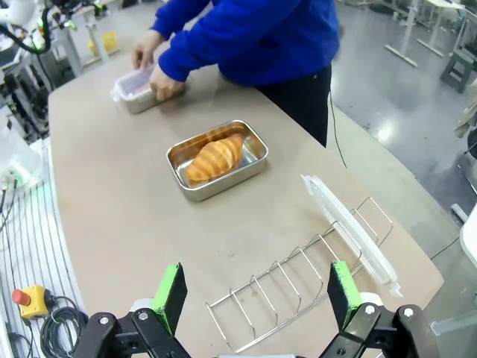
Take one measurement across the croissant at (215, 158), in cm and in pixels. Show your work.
Actual size ≈ 12.9 cm
Edges: (185, 172), (241, 147)
Size in pixels = √((241 − 185)² + (172 − 147)²) = 61 px
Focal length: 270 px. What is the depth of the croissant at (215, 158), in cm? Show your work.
Depth = focal length × actual size ÷ size in pixels = 270 × 12.9 ÷ 61 = 57.1 cm
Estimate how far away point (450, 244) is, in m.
1.275
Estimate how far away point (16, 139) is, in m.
0.670
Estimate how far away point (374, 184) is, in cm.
155.3
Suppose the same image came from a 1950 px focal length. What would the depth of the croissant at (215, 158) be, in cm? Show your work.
Depth = focal length × actual size ÷ size in pixels = 1950 × 12.9 ÷ 61 = 412.4 cm
